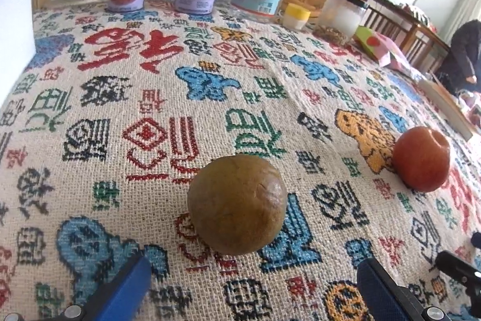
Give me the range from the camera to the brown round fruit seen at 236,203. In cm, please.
10.1 centimeters from the camera.
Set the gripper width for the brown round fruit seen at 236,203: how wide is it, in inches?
Maybe 1.8 inches.
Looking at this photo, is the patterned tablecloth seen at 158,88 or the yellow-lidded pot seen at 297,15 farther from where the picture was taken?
The more distant is the yellow-lidded pot.
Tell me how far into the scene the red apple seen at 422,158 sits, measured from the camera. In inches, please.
Somewhere near 7.5 inches.
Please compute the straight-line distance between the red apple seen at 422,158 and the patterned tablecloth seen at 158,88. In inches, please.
approx 9.4 inches
